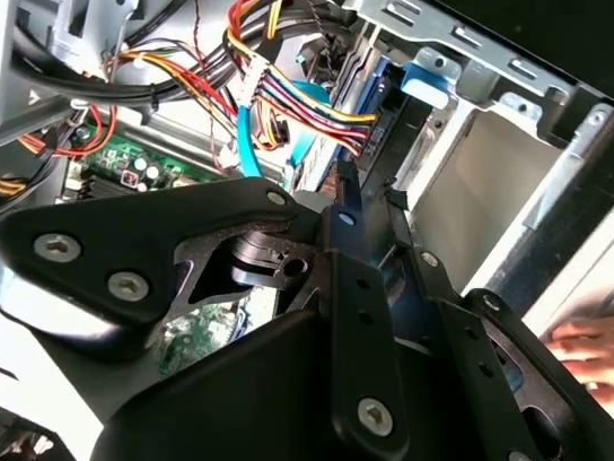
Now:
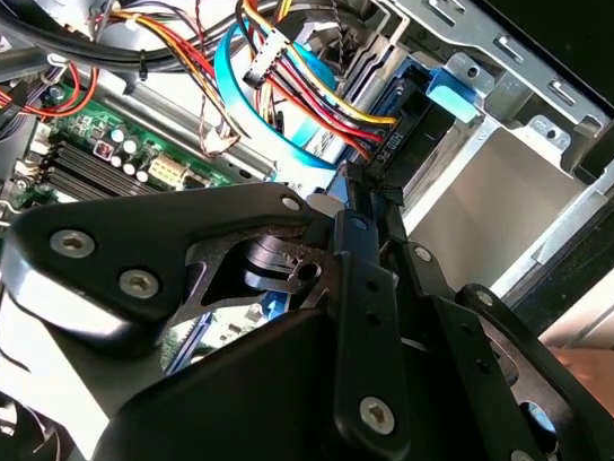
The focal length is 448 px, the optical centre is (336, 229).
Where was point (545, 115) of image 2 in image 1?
[514, 92]
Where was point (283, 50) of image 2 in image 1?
[266, 70]
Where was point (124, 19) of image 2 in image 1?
[132, 59]
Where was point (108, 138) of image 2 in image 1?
[133, 167]
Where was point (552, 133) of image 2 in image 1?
[523, 107]
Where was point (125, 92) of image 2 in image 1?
[142, 123]
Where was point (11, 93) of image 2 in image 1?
[44, 139]
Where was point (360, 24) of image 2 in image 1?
[344, 30]
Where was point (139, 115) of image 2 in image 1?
[157, 143]
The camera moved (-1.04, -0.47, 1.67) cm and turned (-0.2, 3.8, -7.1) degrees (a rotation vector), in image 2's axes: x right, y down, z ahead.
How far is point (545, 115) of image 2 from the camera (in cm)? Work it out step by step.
Same point in image 1: (514, 92)
Lens distortion: small
Corrected for the turn = (514, 92) rotated by (0.2, -3.8, 7.1) degrees = (496, 114)
Parallax in x = 496 - 545 = -49 px
Pixels from centre = 496 - 336 = 160 px
Depth = (focal length * move right - pixels from centre * move ahead) / parallax = (448 * (-1.04) - 160 * 1.67) / (-49) = (-465.92 - 267.2) / (-49) = -733.12 / (-49) = 15.0 cm
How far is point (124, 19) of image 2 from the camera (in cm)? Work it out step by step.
Same point in image 1: (132, 59)
Lens distortion: small
Corrected for the turn = (132, 59) rotated by (0.2, -3.8, 7.1) degrees = (119, 25)
Parallax in y = 25 - 19 = 6 px, too small to triangulate
Depth by eye ≈ 22.4 cm
